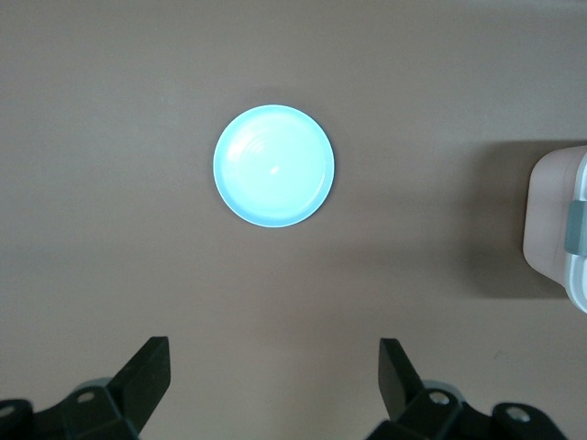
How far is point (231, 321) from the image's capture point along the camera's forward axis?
1.973ft

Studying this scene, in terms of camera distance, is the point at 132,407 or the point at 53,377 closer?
the point at 132,407

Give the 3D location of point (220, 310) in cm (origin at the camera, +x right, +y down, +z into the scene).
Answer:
(-12.8, 14.6, 59.8)

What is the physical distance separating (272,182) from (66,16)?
39.3 centimetres

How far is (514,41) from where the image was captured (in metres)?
0.528

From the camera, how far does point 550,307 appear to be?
0.595m

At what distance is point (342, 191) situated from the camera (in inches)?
22.25

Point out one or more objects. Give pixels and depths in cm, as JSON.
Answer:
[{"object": "white box", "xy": [556, 224], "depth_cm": 47.6}, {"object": "light blue plate", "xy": [273, 164], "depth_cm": 55.3}]

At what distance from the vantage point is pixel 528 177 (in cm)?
56.0

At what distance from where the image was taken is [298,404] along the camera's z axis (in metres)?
0.626

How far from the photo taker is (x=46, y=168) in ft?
1.842

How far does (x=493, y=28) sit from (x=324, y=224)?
15.24 inches

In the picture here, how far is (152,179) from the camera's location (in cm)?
56.3

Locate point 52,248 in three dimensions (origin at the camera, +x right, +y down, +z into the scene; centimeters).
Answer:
(-40.3, 4.1, 58.2)

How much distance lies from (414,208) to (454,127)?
0.454ft

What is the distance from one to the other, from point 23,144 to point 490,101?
731 millimetres

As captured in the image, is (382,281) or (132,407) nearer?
(132,407)

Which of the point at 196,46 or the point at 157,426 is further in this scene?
the point at 157,426
